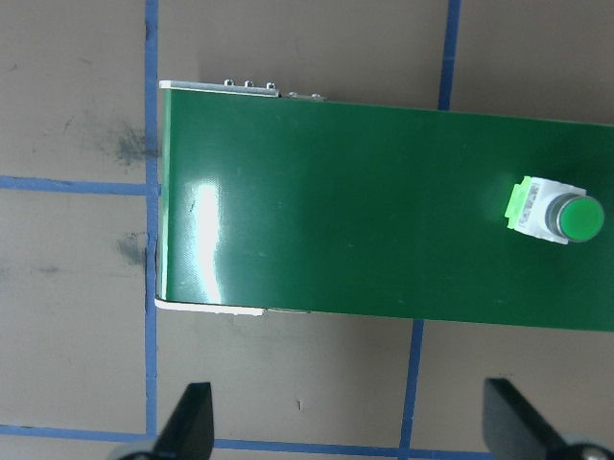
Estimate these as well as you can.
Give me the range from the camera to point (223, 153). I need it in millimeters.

Somewhere near 308 millimeters.

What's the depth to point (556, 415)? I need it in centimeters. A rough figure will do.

Around 42 centimeters.

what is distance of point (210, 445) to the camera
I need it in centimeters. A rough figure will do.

Estimated at 14 centimeters.

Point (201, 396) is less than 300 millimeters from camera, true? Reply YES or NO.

YES

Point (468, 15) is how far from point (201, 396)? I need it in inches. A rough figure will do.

About 14 inches apart.

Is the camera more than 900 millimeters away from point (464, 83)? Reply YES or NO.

NO

